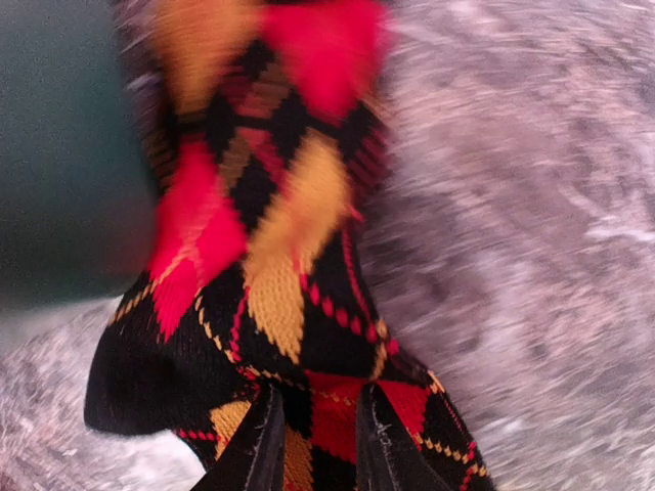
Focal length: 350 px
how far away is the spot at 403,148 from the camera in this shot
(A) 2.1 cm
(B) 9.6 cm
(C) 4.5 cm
B

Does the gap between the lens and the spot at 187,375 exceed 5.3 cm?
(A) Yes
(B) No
A

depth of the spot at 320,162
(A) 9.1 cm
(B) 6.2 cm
A

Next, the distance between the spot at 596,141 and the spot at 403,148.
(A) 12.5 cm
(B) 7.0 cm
B

